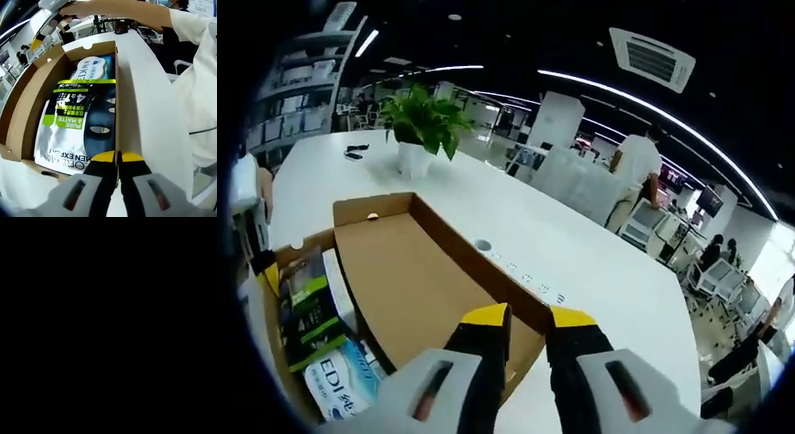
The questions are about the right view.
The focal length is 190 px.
If you stretched a string from the spot at pixel 652,308 straight to the potted plant at 422,126, how long would it be? Use a full sentence.
=> A straight line from the spot at pixel 652,308 to the potted plant at 422,126 would be 91.2 cm long.
Distance of the spot at pixel 428,155 from the lens? Use a full sentence.
=> The estimated depth of the spot at pixel 428,155 from the camera is 61.2 cm.
How far is the white table at 597,280 from me, looking through this camera? Use a full sentence.
=> By my estimate, the white table at 597,280 is 46.1 cm from the camera.
Estimate the real-world distance between the spot at pixel 644,213 and the white table at 597,280. Use a full sentence.
=> A straight line from the spot at pixel 644,213 to the white table at 597,280 would be 195.3 cm long.
Could you tell me how far apart the spot at pixel 554,105 and the spot at pixel 570,104 really are? Reply in plain English.
=> Straight-line distance, the spot at pixel 554,105 to the spot at pixel 570,104: 47.7 cm.
